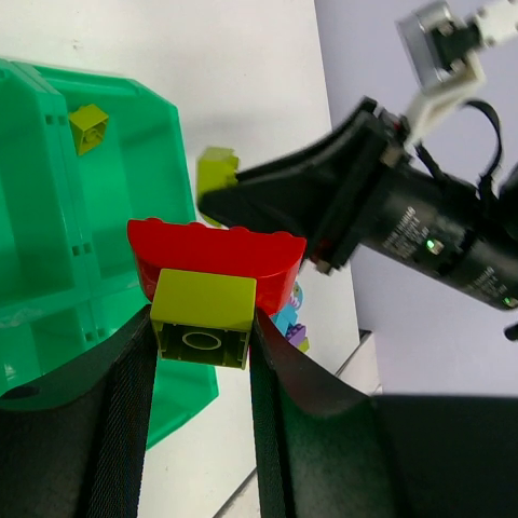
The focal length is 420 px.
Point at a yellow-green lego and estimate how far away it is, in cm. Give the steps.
Pixel: (203, 312)
Endpoints: (151, 312), (251, 324)
Size in pixels = √((251 - 151)² + (324 - 312)²) = 101 px
Actual size ≈ 3.0 cm
Distance = focal length × actual size / size in pixels = 420 × 3.0 / 101 = 12.5 cm
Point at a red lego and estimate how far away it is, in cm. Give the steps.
Pixel: (193, 247)
Endpoints: (135, 257), (295, 275)
Size in pixels = √((295 - 135)² + (275 - 257)²) = 161 px
Actual size ≈ 5.5 cm
Distance = focal length × actual size / size in pixels = 420 × 5.5 / 161 = 14.3 cm
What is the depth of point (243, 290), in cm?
13.2
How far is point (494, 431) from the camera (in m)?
0.032
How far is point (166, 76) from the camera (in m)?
0.467
